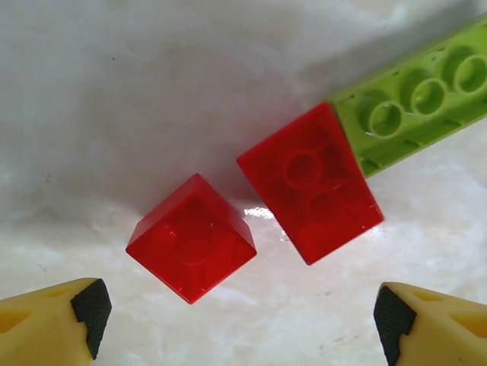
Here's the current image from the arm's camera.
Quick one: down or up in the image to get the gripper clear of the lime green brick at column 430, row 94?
down
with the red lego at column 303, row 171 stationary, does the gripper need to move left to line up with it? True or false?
false
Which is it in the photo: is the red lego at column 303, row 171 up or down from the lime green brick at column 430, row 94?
down
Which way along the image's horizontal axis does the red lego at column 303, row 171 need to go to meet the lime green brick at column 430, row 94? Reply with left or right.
right
